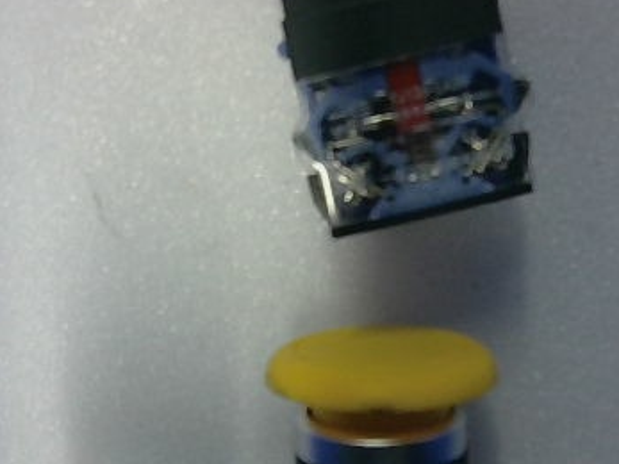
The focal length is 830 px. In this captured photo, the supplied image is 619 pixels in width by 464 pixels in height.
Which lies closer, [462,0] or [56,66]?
[462,0]

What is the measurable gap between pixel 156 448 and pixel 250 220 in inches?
1.91

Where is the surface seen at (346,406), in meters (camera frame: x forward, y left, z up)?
(0.131, -0.006, -0.028)

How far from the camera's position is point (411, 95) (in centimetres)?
12.5

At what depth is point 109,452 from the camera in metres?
0.163

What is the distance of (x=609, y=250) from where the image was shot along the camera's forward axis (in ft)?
0.501

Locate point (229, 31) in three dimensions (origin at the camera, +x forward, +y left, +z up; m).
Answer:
(0.157, 0.015, 0.037)

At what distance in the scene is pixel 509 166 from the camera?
4.97 inches

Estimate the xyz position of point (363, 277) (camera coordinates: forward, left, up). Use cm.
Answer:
(15.8, -1.0, -0.9)

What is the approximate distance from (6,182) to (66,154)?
1.3 centimetres

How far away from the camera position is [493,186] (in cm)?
12.6

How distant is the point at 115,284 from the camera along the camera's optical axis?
0.162 m

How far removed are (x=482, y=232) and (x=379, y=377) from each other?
3.9cm

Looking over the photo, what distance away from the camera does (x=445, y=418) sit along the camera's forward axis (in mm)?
133

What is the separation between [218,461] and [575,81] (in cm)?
10.0

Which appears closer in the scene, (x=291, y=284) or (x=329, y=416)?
(x=329, y=416)

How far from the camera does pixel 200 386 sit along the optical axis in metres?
0.161

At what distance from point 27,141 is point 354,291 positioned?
68 millimetres

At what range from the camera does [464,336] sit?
0.496 feet

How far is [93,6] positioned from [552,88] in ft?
0.284

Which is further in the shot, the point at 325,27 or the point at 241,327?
the point at 241,327
